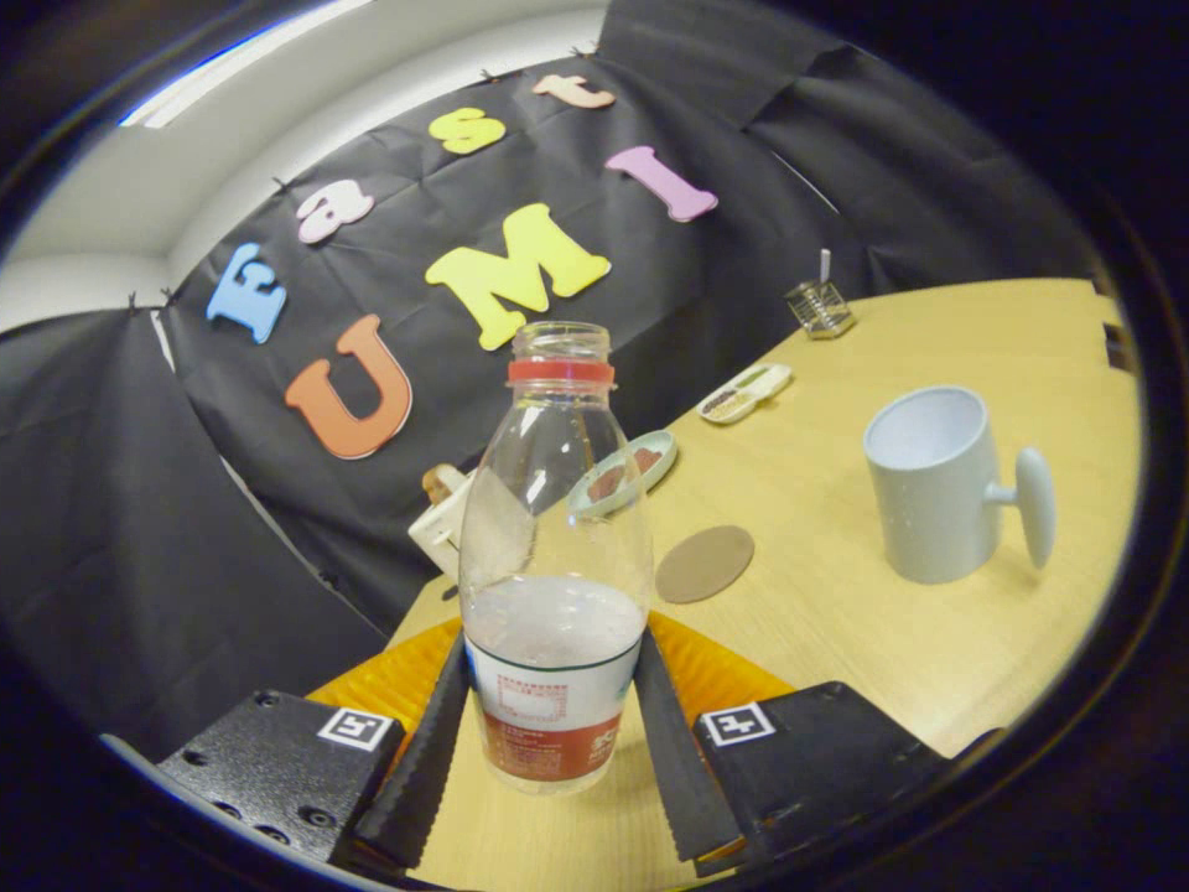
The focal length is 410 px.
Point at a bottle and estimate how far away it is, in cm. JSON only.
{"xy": [555, 543], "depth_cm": 10.1}
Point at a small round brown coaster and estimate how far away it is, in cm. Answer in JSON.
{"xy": [704, 561], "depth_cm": 29.3}
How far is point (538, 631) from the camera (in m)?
0.099
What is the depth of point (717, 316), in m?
0.762
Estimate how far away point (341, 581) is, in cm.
88.5
